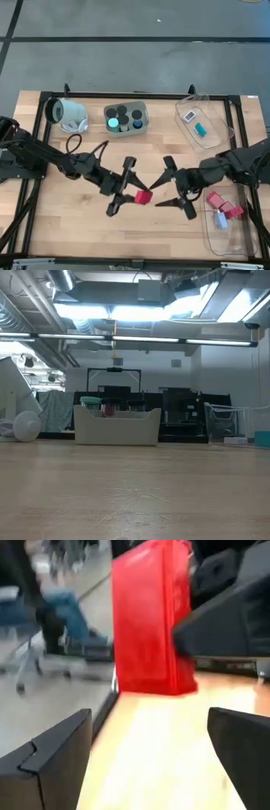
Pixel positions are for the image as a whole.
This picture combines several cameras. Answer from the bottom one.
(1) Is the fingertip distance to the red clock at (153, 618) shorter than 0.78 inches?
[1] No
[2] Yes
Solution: 1
